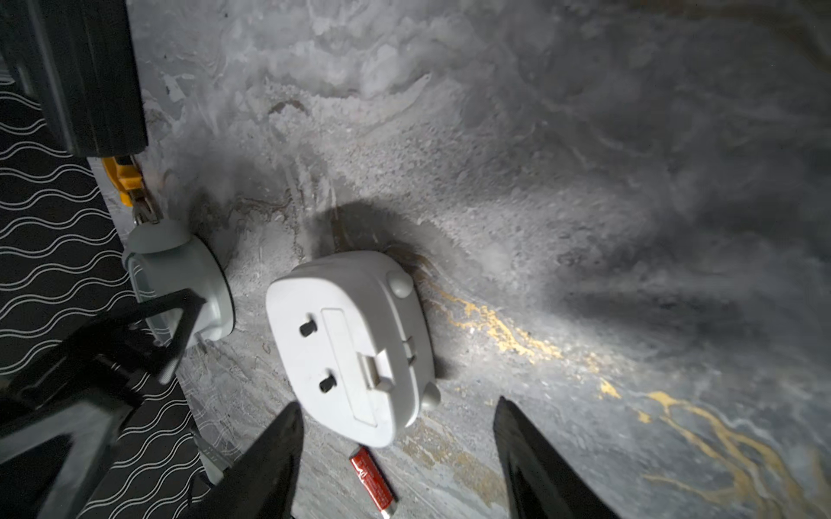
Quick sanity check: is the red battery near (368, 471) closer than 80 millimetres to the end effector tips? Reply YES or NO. NO
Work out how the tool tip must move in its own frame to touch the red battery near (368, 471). 27 millimetres to the left / 145 millimetres down / 64 millimetres forward
